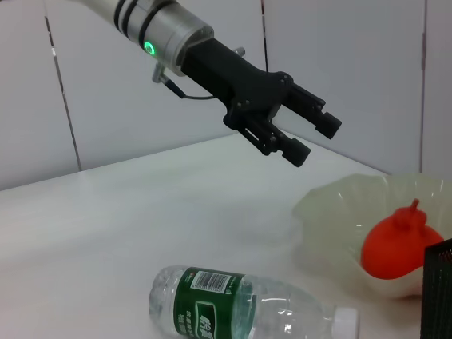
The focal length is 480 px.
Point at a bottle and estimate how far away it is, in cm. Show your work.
Location: (241, 307)
Opposite edges: (149, 302), (319, 302)
Apparent span = 319 - 149 = 170 px
Physical span ~ 14.9 cm
Depth = focal length * physical span / apparent span = 480 * 14.9 / 170 = 42.1 cm
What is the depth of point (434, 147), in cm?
64.1
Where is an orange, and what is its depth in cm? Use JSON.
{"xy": [401, 244], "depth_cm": 45.8}
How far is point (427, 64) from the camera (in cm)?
61.9
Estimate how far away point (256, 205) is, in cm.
68.9
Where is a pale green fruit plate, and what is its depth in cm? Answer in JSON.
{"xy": [329, 207], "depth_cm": 57.3}
